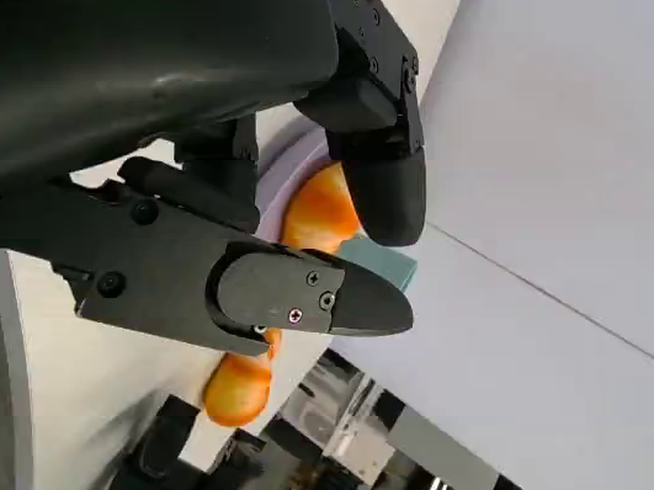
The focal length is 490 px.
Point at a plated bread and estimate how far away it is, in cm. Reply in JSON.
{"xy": [314, 211], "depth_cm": 38.5}
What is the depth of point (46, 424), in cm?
24.5
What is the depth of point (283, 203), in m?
0.38
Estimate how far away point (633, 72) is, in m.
0.52
